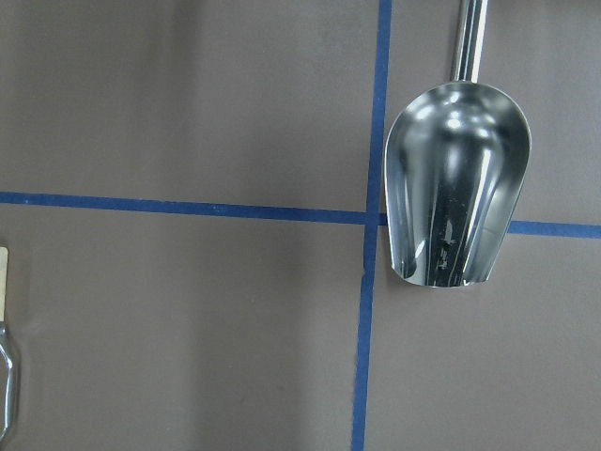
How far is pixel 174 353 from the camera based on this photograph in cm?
35.3

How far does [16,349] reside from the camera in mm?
364

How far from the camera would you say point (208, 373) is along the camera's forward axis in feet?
1.15

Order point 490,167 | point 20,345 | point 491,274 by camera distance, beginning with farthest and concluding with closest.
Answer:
point 20,345 → point 491,274 → point 490,167

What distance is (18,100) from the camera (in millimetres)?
370

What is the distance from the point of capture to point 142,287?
356 millimetres

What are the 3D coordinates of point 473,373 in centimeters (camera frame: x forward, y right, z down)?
(33.3, 13.2, 11.5)

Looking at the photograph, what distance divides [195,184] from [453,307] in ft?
0.74

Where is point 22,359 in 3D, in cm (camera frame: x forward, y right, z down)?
(36.3, -23.5, 11.4)

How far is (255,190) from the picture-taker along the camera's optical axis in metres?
0.35

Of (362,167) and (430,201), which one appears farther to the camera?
(362,167)

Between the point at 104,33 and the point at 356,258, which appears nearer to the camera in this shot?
the point at 356,258

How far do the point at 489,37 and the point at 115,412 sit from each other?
424 millimetres

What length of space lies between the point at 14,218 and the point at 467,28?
0.39 meters

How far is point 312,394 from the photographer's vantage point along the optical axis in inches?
13.50

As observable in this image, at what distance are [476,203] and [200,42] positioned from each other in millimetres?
252

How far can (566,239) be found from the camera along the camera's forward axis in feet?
1.08
